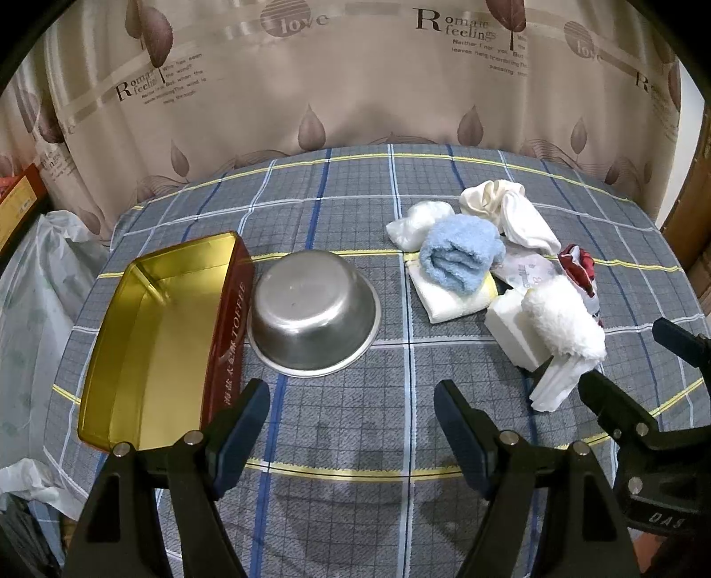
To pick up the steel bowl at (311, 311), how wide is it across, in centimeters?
Just about 11.0 centimeters.
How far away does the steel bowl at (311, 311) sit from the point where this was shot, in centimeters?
Approximately 20.5 centimeters.
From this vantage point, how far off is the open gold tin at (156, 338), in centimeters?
Around 24.9 centimeters.
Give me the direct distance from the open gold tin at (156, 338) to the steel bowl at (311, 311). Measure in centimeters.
It's about 19.7 centimeters.
